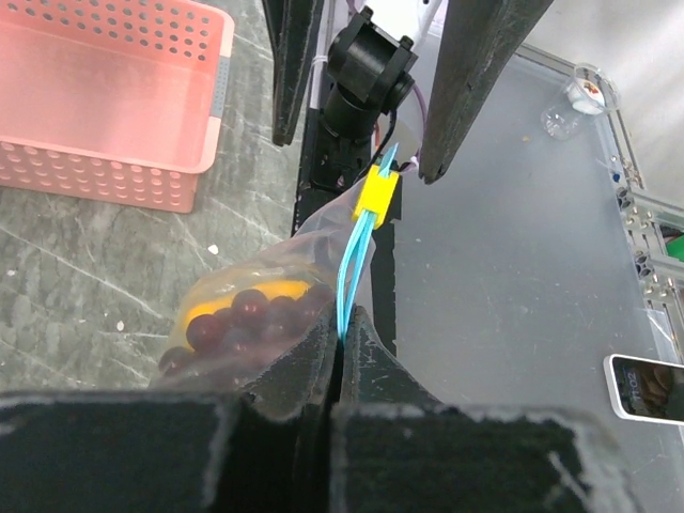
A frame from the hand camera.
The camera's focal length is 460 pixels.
Camera-to-spot at pixel (227, 208) range?
0.476 metres

Work out how far the spot at pixel (530, 328) is from the camera's viewpoint.
0.534 metres

how much farther is the spot at pixel (230, 142) compared to the spot at pixel (409, 398)
0.437 metres

Let me check the distance from the spot at pixel (387, 307) to the spot at pixel (409, 398).
0.405 metres

What's the as-the-crow-flies distance from the spot at pixel (124, 378) to the spot at pixel (227, 208)?
0.186 metres

